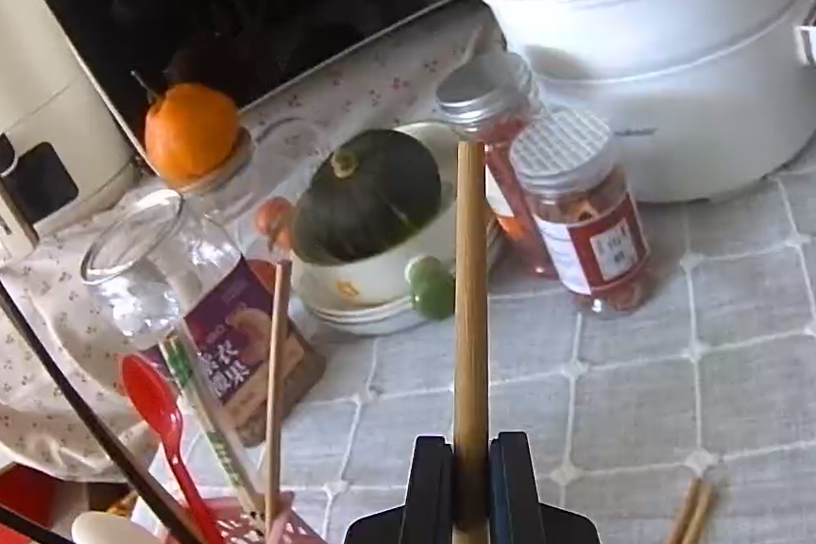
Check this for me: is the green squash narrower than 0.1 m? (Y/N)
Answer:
Y
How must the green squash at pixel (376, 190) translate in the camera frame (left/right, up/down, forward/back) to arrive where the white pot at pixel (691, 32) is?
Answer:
0.191 m to the right, 0.084 m up, 0.087 m back
